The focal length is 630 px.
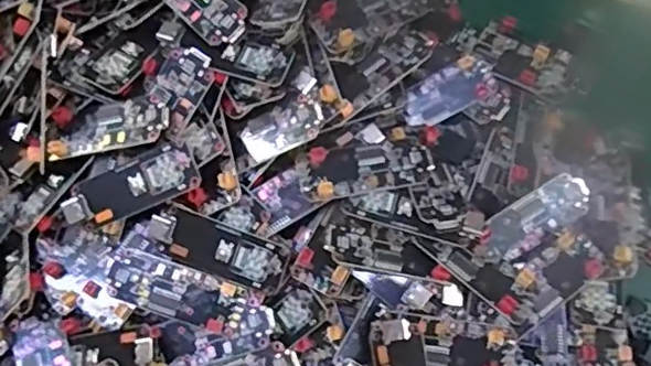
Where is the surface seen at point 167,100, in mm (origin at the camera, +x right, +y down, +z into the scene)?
(-58, -30, 231)

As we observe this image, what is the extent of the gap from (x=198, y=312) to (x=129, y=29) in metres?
0.11

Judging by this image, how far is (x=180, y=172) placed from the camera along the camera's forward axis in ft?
0.74

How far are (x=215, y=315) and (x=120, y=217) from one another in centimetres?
5.0

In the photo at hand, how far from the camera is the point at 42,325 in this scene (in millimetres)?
235

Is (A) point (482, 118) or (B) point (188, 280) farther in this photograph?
(A) point (482, 118)

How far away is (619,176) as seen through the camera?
23.9 centimetres

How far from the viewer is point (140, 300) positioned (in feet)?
0.74

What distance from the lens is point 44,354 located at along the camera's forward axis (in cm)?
23.1

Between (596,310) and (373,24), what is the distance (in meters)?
0.14

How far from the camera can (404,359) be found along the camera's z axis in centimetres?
22.6

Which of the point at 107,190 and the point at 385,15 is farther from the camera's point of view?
the point at 385,15

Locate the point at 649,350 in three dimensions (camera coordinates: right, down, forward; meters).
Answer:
(0.120, 0.062, 0.234)

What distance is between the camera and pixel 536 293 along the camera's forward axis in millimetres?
229

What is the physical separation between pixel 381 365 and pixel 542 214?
84 mm

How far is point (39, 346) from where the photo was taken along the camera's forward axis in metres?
0.23

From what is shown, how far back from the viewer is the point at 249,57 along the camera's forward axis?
0.772ft

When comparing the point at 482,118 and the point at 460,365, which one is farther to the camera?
the point at 482,118

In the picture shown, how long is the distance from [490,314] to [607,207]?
0.198ft

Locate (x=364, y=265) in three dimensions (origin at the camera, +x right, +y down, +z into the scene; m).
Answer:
(0.014, 0.029, 0.224)

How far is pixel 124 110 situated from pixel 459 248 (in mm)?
133
